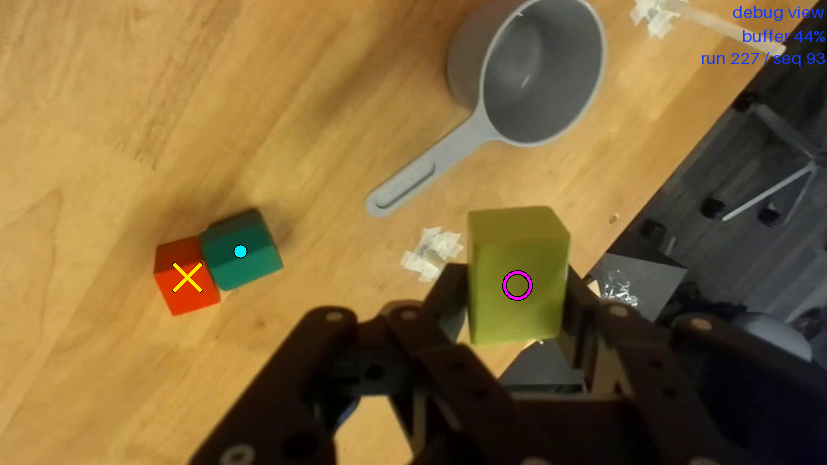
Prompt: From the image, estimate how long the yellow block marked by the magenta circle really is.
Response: 0.04 m.

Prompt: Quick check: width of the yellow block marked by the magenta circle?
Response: 0.03 m.

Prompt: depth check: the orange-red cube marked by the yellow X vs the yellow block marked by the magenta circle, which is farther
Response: The orange-red cube.

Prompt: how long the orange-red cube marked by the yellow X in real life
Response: 0.04 m.

